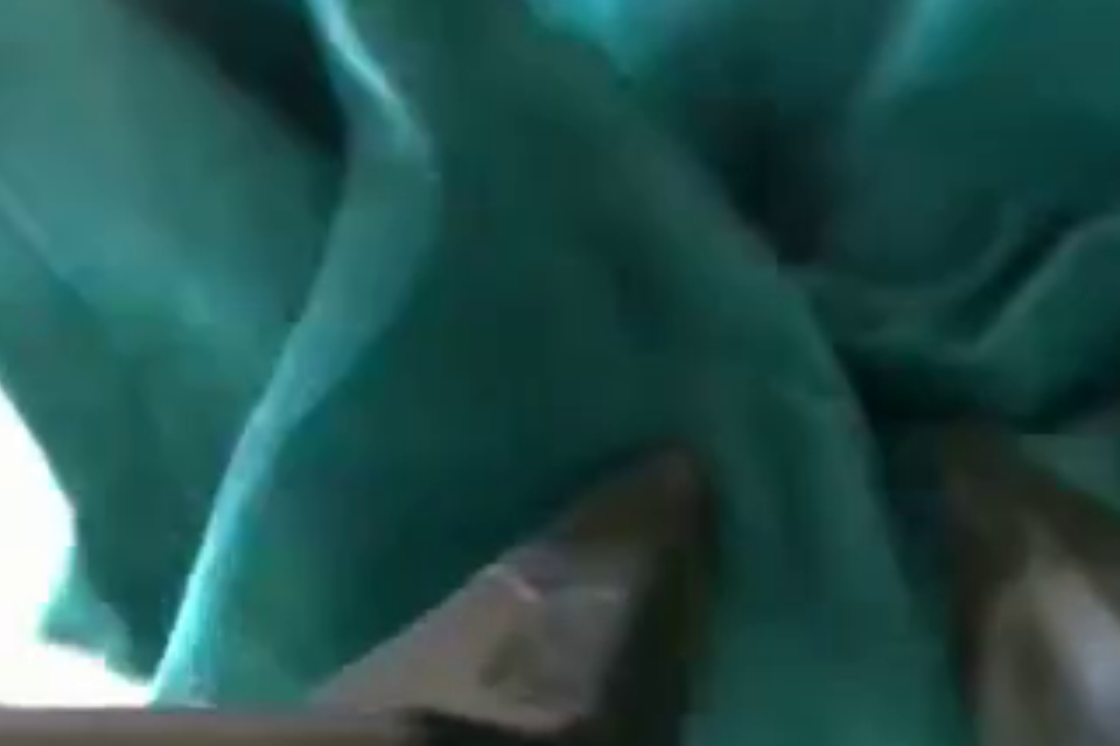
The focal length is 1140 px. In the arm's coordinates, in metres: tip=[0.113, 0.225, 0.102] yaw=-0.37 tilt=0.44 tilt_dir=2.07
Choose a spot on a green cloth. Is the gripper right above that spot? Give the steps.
Green cloth: pixel (1076, 99)
Going straight down, the gripper lands at: (834, 489)
Offset right in the image ≈ 0.021 m
Offset up in the image ≈ 0.037 m
Image right, in the arm's axes = (cos(yaw), sin(yaw)) = (cos(-0.37), sin(-0.37)) = (0.932, -0.362)
Image up, in the arm's axes = (-sin(yaw), cos(yaw)) = (0.362, 0.932)
Move = offset right × image right + offset up × image up = 0.021 × (0.932, -0.362) + 0.037 × (0.362, 0.932) = (0.033, 0.027) m
New position = tip + move = (0.113, 0.225) + (0.033, 0.027) = (0.146, 0.252) m
Length of the move = √(0.033² + 0.027²) = 0.043 m
Lined up (within 0.02 m)? 0.043 ≥ 0.02, so no
